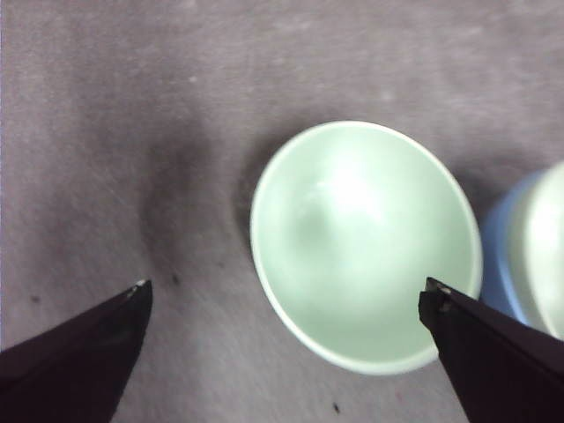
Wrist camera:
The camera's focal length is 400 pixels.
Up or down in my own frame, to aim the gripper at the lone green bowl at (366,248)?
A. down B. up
A
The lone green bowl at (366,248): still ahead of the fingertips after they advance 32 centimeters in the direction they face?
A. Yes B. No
B
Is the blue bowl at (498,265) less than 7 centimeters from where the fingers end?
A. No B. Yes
A
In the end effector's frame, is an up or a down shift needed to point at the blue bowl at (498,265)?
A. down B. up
A
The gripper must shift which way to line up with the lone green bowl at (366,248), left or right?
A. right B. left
A
